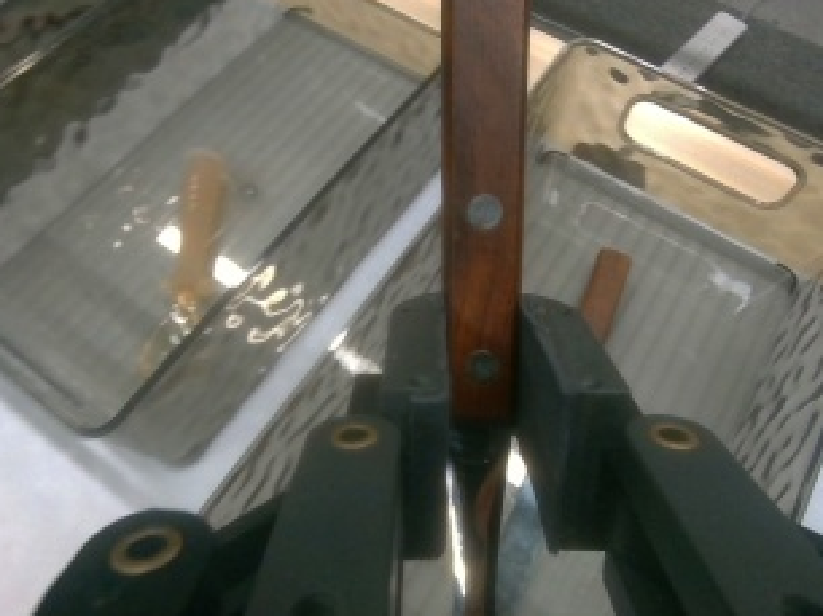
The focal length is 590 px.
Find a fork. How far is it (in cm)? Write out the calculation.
Location: (482, 181)
Edges: (447, 301), (517, 301)
Apparent span = 517 - 447 = 70 px
True span ≈ 1.1 cm
Depth = focal length * true span / apparent span = 590 * 1.1 / 70 = 9.3 cm
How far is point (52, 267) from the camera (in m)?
0.30
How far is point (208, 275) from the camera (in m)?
0.29
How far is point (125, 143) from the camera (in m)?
0.32
